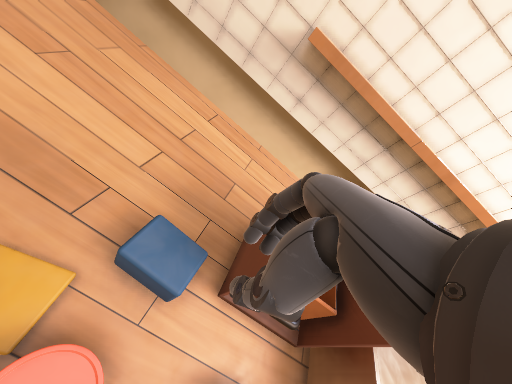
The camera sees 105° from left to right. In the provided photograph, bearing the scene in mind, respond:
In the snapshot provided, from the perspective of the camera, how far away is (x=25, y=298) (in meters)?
0.259

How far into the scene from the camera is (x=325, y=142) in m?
1.200

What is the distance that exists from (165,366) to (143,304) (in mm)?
99

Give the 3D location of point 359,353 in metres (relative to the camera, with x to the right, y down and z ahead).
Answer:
(0.195, 0.304, 0.372)

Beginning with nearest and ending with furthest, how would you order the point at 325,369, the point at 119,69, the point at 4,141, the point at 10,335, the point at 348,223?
the point at 348,223 < the point at 10,335 < the point at 4,141 < the point at 325,369 < the point at 119,69

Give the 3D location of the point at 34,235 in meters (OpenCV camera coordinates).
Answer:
(-0.337, 0.066, 0.301)

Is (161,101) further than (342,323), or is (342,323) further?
(161,101)

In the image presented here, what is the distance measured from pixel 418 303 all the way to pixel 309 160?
1485 millimetres

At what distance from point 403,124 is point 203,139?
90.0 centimetres

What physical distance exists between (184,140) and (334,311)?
56.3cm

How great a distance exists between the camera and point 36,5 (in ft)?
1.736

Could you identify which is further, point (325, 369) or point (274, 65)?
point (274, 65)

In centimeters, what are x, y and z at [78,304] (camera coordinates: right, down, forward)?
(-26.0, 16.5, 29.0)

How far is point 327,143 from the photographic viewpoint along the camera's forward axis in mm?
1200

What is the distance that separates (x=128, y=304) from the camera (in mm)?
322

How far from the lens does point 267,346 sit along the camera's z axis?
1.355 feet

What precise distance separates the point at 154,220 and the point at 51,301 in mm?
162

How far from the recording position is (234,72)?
49.82 inches

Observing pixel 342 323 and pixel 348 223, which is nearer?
pixel 348 223

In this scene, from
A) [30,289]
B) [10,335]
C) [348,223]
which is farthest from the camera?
[30,289]

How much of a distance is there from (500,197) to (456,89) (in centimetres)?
68.8

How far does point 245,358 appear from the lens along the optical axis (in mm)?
378

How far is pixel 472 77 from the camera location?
33.08 inches
